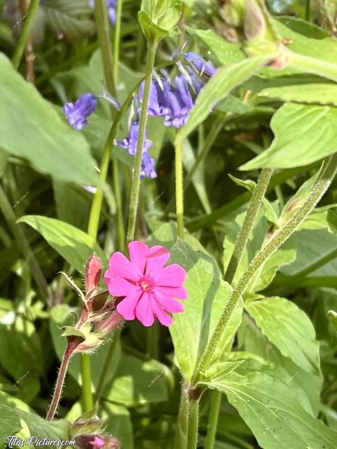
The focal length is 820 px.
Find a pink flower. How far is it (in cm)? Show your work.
Location: (146, 283)
Opposite edges: (118, 252), (172, 321)
Size in the image = √((172 − 118)² + (321 − 252)²) = 88 px
True size ≈ 2.6 cm
Depth = focal length × true size ÷ size in the image = 820 × 2.6 ÷ 88 = 24.2 cm
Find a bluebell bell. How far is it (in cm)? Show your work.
Location: (80, 110)
Opposite edges: (69, 123), (94, 95)
Size in the image = √((94 − 69)² + (123 − 95)²) = 38 px
True size ≈ 1.4 cm
Depth = focal length × true size ÷ size in the image = 820 × 1.4 ÷ 38 = 30.2 cm
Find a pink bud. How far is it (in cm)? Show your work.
Location: (92, 273)
Opposite edges: (87, 294), (95, 254)
Size in the image = √((95 − 87)² + (294 − 254)²) = 41 px
True size ≈ 1.2 cm
Depth = focal length × true size ÷ size in the image = 820 × 1.2 ÷ 41 = 24.0 cm
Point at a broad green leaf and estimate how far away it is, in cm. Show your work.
Location: (200, 309)
Opposite edges: (190, 382), (201, 252)
Size in the image = √((201 − 190)² + (382 − 252)²) = 130 px
True size ≈ 4.3 cm
Depth = focal length × true size ÷ size in the image = 820 × 4.3 ÷ 130 = 27.1 cm
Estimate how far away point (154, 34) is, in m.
0.263
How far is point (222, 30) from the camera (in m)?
0.191
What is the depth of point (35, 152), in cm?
15.5
